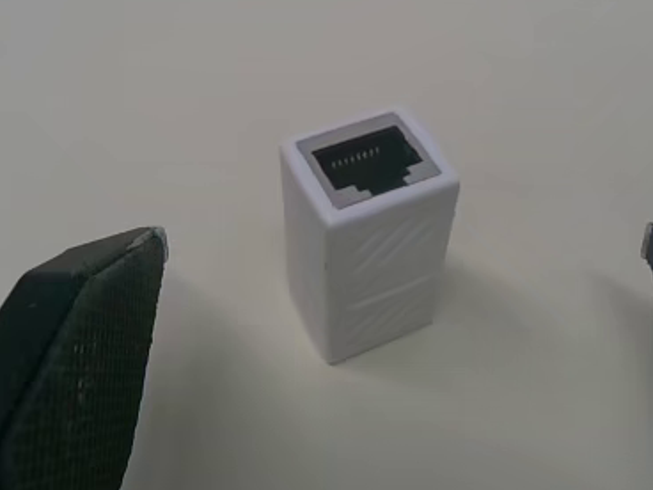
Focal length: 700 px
Report the depth value at the spot at pixel (407, 157). (Unit: centimetres) A rough figure will do. Answer: 10 cm.
Measure how far the spot at pixel (419, 128) and the spot at pixel (293, 430) are from each other. (Unit: centimetres) A rough figure will do. Answer: 5 cm.
In this photo, does the spot at pixel (215, 302) lie less than 20 cm from the point the shot was taken from? Answer: Yes.
Is it the case that the spot at pixel (419, 128) lies farther from the camera than the spot at pixel (27, 304)? Answer: Yes.
Need depth of the spot at pixel (563, 425) from the camera. (Unit: centimetres) A rough figure will do. Answer: 10 cm.
